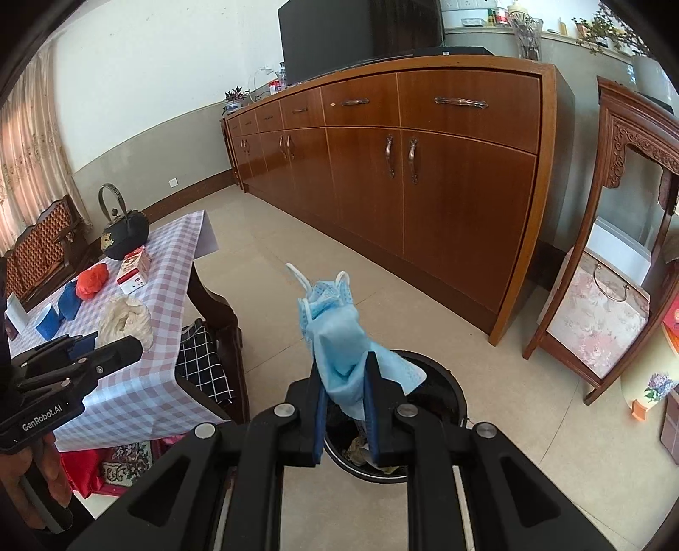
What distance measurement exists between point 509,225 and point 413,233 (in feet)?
1.09

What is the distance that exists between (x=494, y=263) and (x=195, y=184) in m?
2.80

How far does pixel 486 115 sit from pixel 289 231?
1.18m

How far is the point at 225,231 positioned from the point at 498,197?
1.58m

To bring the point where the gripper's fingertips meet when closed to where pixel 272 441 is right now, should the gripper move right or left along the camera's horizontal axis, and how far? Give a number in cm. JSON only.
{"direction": "left", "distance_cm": 2.1}

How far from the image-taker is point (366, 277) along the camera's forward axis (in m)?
1.02

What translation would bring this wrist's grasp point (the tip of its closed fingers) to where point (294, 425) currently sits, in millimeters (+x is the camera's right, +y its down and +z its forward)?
(-16, 5, -56)

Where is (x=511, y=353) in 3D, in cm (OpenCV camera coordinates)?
(51.6, 18.7, 66.3)

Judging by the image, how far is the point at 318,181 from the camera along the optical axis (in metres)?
1.09

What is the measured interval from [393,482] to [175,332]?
36.2 centimetres

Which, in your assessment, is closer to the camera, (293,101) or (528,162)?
(528,162)

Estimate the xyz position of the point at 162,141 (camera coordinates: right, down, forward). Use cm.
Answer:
(-179.7, -150.7, 180.5)

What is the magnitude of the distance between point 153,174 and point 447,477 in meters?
2.98

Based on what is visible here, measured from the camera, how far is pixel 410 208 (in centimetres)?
74.3

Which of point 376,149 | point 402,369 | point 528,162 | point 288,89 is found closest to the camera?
point 402,369

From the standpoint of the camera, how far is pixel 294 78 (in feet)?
3.89

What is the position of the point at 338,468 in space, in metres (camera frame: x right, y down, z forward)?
(-0.010, 0.411, 0.506)

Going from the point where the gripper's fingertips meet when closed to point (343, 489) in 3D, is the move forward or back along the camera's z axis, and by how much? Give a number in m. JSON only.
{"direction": "forward", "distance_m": 0.336}

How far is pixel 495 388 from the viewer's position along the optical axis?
592 millimetres

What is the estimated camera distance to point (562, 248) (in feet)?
2.31

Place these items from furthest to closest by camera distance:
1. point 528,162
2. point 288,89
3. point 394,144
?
point 288,89 → point 394,144 → point 528,162

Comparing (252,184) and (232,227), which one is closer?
(232,227)

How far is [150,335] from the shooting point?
144 mm

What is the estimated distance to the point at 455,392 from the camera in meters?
0.38

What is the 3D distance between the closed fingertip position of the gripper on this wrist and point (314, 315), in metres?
0.03

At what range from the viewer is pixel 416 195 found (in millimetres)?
699

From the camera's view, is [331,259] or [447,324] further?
[331,259]
